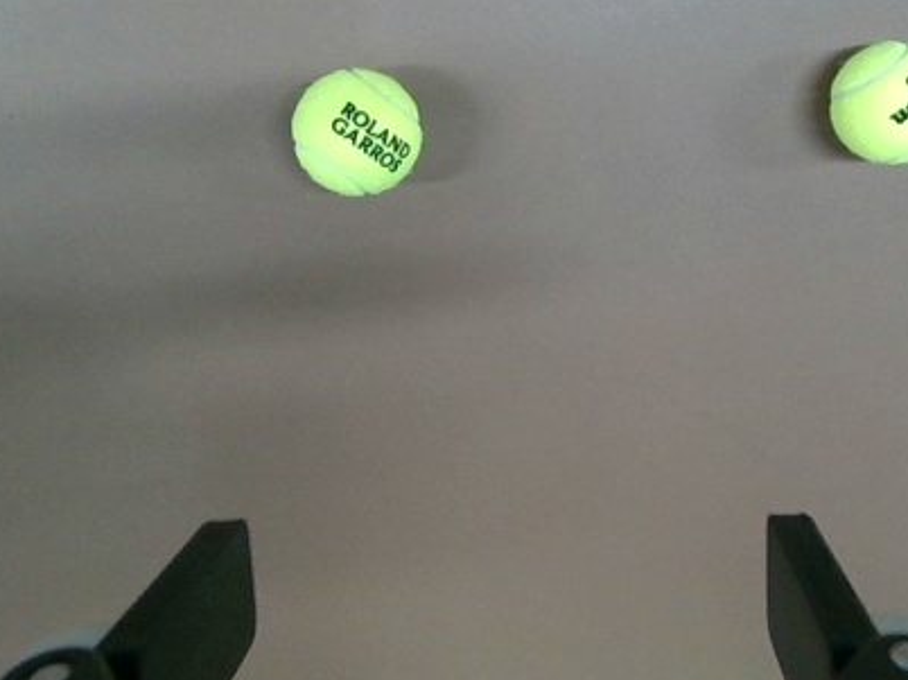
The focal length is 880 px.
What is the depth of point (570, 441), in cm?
56.2
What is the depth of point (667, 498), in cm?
57.8
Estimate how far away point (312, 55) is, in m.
0.492
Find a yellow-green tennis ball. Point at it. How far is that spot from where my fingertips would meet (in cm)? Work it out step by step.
Where the fingertips would meet: pixel (510, 532), depth: about 16.4 cm
Yellow-green tennis ball: pixel (895, 91), depth: about 46.1 cm
Ahead = object depth - fingertip depth = 46.1 - 16.4 = 29.7 cm
Right of the fingertips: about 18.4 cm
Down from the fingertips: about -12.4 cm
Straight-line distance = sqrt(ahead^2 + right^2 + down^2) = sqrt(29.7^2 + 18.4^2 + (-12.4)^2) = 37.1 cm
